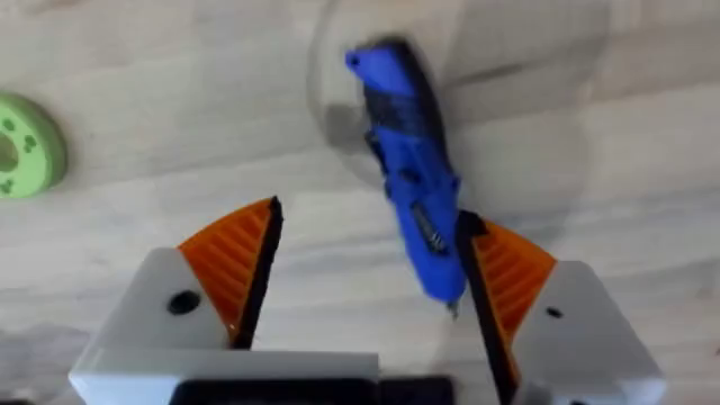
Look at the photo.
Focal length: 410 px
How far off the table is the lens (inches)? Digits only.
12.3
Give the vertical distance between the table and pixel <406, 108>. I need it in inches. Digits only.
1.4
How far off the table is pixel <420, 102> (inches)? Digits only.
1.3
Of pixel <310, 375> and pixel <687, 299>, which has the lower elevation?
pixel <687, 299>
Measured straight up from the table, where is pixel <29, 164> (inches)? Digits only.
0.7
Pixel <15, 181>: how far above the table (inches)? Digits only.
0.7
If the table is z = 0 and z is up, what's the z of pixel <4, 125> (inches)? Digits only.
0.7
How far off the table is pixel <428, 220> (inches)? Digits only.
1.6
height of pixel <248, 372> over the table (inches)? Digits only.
9.8
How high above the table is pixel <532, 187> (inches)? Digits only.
0.0
